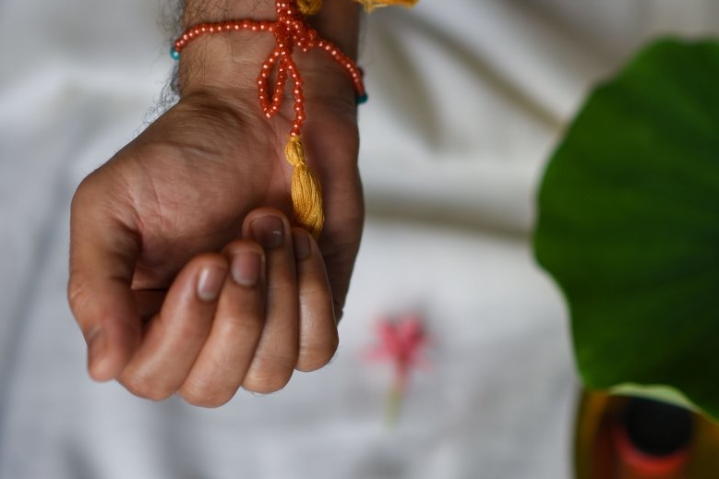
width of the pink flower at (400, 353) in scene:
24 mm
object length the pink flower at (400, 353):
44 mm
